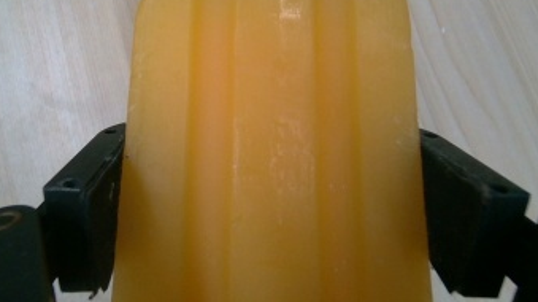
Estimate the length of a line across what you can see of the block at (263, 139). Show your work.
True size ≈ 6.5 cm
Edge pixels: (127, 139), (418, 139)
Size in pixels = 418 - 127 = 291 px
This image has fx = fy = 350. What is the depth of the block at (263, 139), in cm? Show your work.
Depth = focal length × true size / size in pixels = 350 × 6.5 / 291 = 7.8 cm
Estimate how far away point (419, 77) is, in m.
0.208
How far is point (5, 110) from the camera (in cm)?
18.7
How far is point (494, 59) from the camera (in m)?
0.214
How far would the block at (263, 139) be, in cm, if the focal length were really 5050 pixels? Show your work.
Depth = focal length × true size / size in pixels = 5050 × 6.5 / 291 = 112.8 cm
